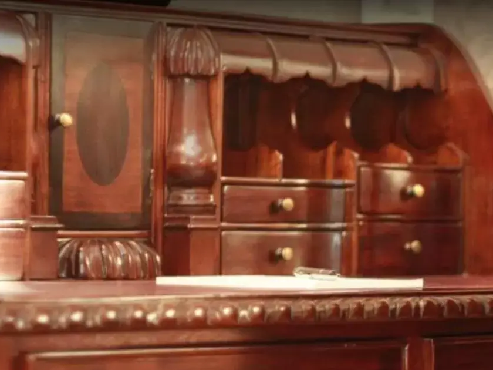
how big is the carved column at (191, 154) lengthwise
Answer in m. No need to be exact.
0.3
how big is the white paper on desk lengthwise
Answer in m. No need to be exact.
0.3
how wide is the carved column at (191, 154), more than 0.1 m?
no
